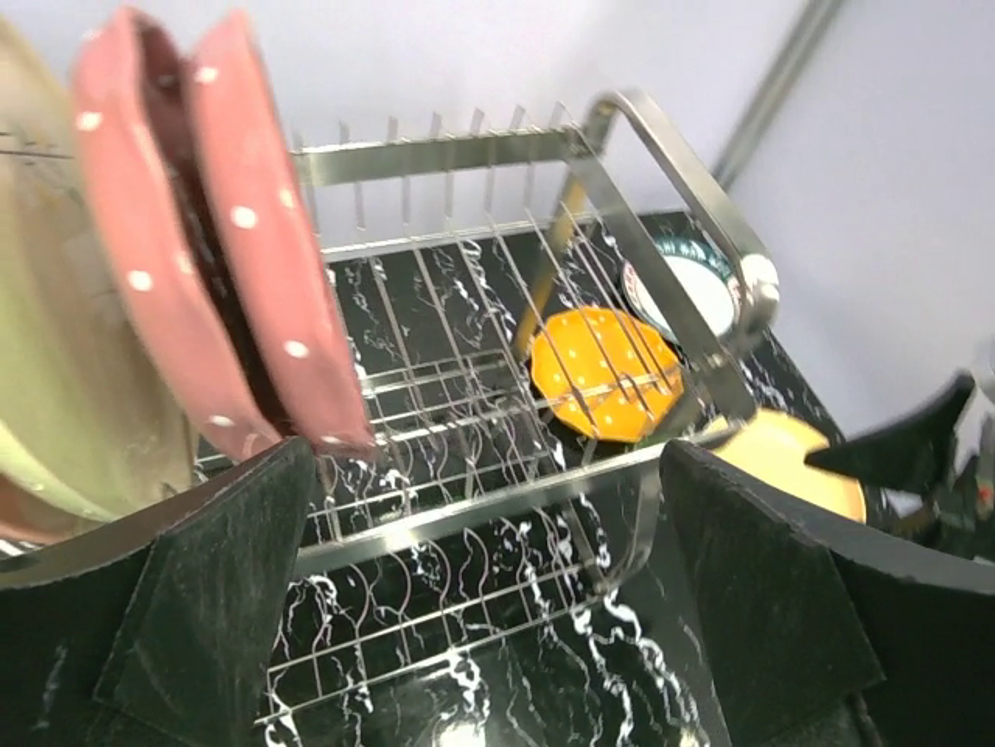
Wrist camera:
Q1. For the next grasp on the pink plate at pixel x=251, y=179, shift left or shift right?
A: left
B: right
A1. A: left

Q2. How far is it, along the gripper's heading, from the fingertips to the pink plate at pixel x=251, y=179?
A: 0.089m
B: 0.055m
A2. A: 0.089m

